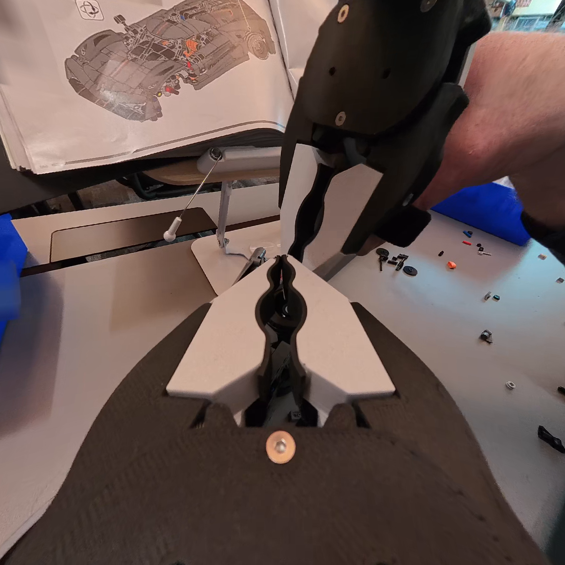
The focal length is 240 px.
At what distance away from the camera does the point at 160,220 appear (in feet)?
1.508

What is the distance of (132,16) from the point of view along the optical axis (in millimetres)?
205

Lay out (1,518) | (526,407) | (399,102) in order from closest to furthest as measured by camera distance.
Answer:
1. (399,102)
2. (1,518)
3. (526,407)

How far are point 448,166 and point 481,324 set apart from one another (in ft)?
1.085

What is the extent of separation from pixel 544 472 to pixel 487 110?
1.015ft

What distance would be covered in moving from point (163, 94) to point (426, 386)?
275mm

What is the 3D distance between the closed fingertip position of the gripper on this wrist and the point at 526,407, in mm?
324

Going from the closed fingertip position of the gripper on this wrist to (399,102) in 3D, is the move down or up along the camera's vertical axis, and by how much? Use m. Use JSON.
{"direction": "up", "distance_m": 0.054}

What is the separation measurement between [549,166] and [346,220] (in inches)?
4.27

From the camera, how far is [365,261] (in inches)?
16.78

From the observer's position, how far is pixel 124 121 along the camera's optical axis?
196mm

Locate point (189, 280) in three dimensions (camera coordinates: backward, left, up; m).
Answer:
(-0.350, 0.137, 0.003)

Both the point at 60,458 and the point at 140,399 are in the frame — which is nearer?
the point at 140,399

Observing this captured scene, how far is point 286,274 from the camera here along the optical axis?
12.3 cm

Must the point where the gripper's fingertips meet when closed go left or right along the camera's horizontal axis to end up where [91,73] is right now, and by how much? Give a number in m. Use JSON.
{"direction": "left", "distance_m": 0.155}

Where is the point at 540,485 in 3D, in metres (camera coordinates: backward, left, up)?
(-0.207, -0.226, -0.178)

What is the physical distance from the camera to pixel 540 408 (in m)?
0.259

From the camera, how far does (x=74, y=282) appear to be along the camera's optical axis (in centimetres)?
32.4

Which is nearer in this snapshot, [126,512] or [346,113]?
[126,512]

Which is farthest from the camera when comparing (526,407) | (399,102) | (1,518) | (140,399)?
(526,407)

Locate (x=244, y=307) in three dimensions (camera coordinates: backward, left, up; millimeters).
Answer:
(-93, 15, -10)

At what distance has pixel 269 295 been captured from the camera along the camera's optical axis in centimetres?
10.2

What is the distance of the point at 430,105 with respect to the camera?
88 mm

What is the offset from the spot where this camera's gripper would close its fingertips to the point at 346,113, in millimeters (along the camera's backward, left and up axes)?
(44, -29, 61)

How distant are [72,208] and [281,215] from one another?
7.266 ft

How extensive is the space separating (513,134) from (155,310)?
0.346 m

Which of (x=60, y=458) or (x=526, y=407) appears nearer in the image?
(x=60, y=458)
